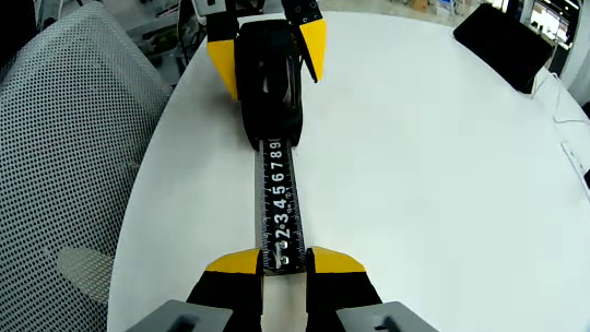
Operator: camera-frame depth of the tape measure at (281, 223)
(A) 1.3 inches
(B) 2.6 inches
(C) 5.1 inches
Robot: C
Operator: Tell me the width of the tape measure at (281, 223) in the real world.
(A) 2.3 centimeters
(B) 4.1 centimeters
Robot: A
